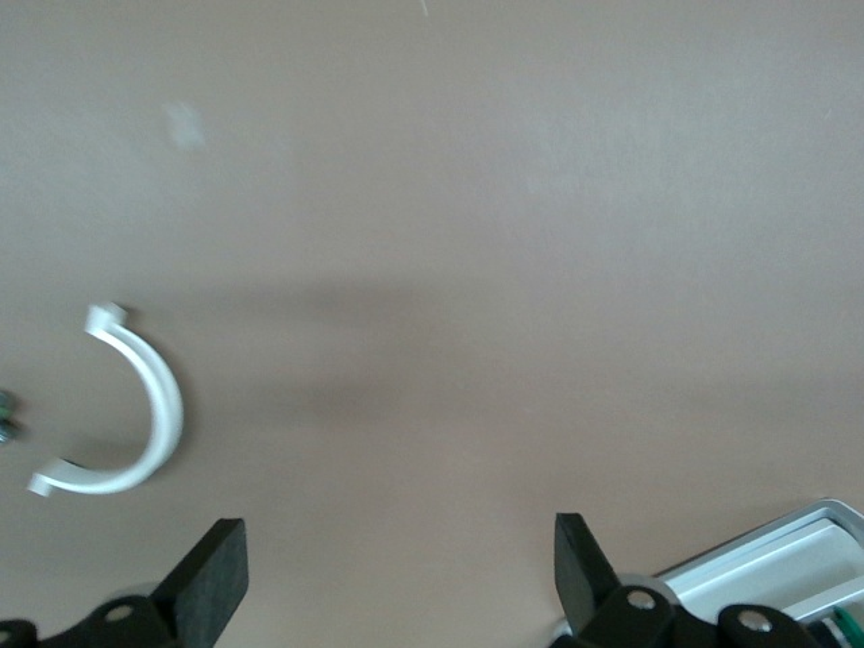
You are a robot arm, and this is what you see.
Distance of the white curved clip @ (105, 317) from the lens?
around 45.2 cm
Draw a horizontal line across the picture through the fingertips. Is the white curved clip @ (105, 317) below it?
no
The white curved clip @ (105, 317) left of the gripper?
yes
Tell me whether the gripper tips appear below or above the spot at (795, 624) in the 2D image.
above
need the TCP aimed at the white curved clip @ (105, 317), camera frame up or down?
up
